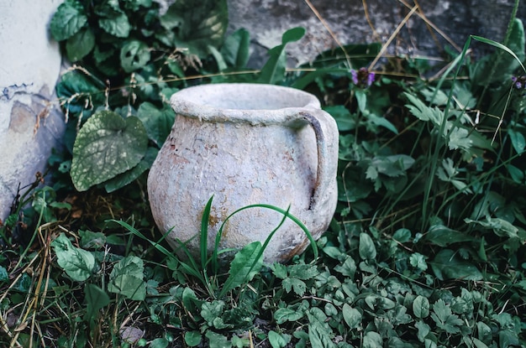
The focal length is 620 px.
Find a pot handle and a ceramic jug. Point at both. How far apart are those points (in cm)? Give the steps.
Pot handle: at (323, 154), depth ≈ 67.6 cm
Ceramic jug: at (245, 168), depth ≈ 67.9 cm
Gap across the image ≈ 8.7 cm
Depth gap = 67.9 - 67.6 = 0.3 cm
Distance = sqrt(gap across the image^2 + depth gap^2) = sqrt(8.7^2 + 0.3^2) = 8.7 cm
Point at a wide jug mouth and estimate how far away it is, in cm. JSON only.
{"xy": [243, 103], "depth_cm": 82.5}
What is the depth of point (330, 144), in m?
0.681
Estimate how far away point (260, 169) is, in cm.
68.1
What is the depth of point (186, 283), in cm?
70.6
